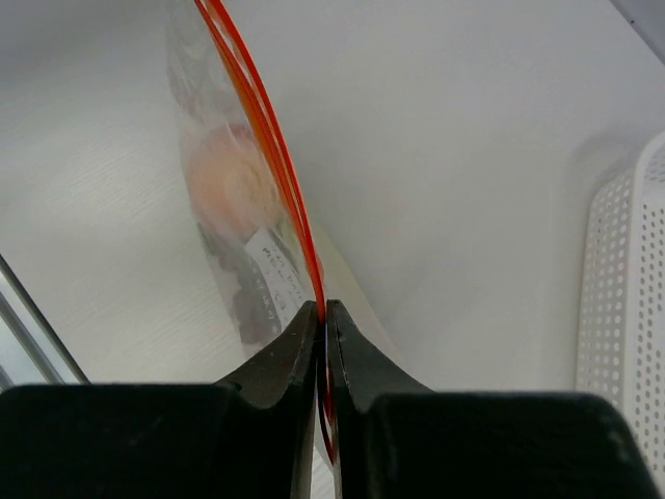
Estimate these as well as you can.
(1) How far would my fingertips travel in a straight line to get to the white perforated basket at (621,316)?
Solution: about 12 in
